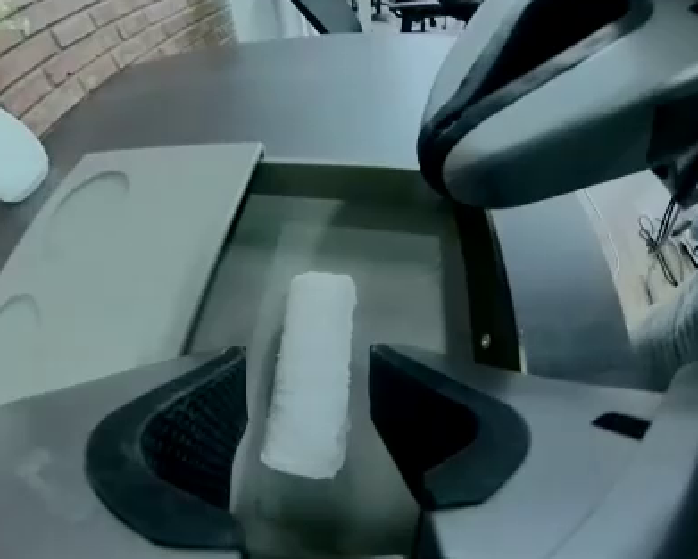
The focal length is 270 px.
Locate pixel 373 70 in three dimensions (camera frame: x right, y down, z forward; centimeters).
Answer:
(4.3, -27.7, 29.5)

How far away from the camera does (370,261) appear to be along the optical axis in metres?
0.168

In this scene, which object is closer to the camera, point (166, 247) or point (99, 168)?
point (166, 247)

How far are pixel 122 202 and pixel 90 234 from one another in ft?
0.098

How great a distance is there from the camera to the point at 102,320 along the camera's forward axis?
103 millimetres

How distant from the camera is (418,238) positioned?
0.175 metres

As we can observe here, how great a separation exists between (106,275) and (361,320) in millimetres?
143

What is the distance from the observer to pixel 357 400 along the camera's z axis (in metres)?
0.136

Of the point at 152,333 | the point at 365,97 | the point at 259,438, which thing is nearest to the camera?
the point at 152,333

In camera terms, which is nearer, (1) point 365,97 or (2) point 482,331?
(2) point 482,331

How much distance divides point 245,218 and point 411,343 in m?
0.135

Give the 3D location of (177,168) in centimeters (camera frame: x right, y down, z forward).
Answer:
(-11.4, -7.0, 14.6)

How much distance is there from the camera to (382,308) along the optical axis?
0.156 m

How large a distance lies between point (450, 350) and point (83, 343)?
0.187 meters

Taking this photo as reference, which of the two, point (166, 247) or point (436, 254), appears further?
point (436, 254)

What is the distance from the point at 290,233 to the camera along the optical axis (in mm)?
176

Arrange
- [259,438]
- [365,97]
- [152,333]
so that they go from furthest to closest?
[365,97] → [259,438] → [152,333]

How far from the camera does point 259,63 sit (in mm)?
322

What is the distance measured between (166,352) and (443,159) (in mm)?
126

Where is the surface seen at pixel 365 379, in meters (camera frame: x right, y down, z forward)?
(0.009, 0.051, 0.140)

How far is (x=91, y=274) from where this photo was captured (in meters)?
0.112

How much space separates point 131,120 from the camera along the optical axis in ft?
0.861

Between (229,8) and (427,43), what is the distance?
103.0 centimetres
